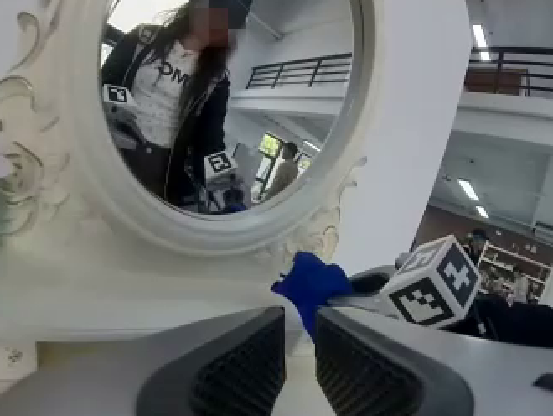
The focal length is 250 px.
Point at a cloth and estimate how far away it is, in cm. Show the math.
Pixel: (307, 286)
Endpoints: (295, 308), (332, 263)
Span in pixels = sqrt((332 - 295)^2 + (308 - 263)^2) = 58 px
Real span ≈ 8.8 cm
Distance = focal length * real span / span in pixels = 250 * 8.8 / 58 = 37.9 cm
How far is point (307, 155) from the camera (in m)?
0.509
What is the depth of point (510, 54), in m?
2.543
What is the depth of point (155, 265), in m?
0.318
